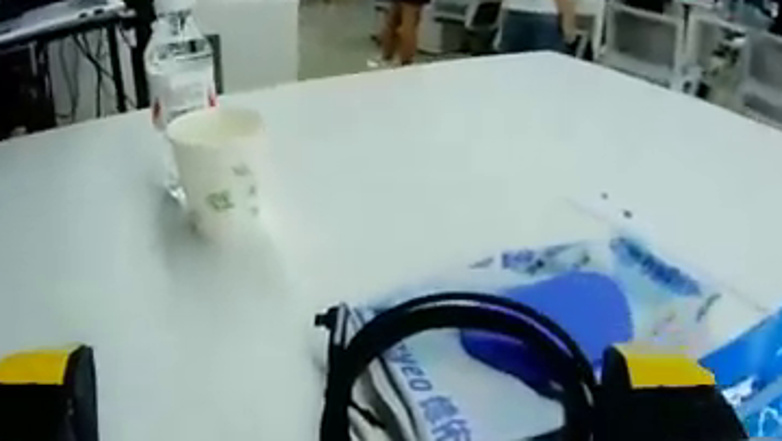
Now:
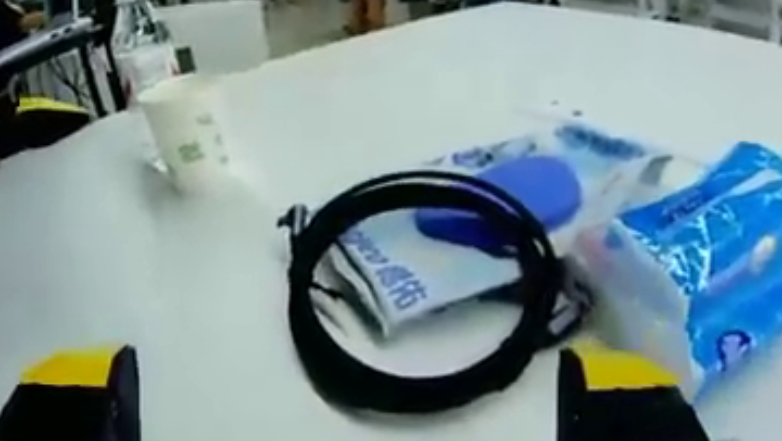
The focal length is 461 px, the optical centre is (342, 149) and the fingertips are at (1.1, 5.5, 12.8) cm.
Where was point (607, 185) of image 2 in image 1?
[659, 324]
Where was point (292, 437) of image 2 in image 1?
out of view
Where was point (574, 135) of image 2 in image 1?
[628, 251]
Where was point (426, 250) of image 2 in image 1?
[471, 377]
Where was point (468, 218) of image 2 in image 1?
[516, 345]
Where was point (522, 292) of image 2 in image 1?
[565, 438]
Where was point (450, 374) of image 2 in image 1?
out of view
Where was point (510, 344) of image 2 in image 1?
out of view
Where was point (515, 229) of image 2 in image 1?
[565, 368]
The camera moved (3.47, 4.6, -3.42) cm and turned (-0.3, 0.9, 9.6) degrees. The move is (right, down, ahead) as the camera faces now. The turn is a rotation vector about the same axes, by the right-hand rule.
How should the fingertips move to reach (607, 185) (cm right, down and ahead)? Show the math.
Match in image 1: (659, 324)
Lens distortion: too large to triangulate
Estimated depth: about 24.2 cm
Right of the camera: about 15.8 cm
Down from the camera: about 2.2 cm
From the fingertips = (right, down, depth) - fingertips = (15.8, 2.2, 24.2) - (1.1, 5.5, 12.8) = (14.7, -3.3, 11.4) cm
Would closing now pinch that exact spot? no
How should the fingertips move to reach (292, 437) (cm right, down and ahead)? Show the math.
Match in image 1: out of view, so can't triangulate
Estimated depth: about 16.2 cm
Right of the camera: about -2.1 cm
Down from the camera: about 11.9 cm
From the fingertips = (right, down, depth) - fingertips = (-2.1, 11.9, 16.2) - (1.1, 5.5, 12.8) = (-3.2, 6.4, 3.4) cm
Would closing now pinch that exact spot? no
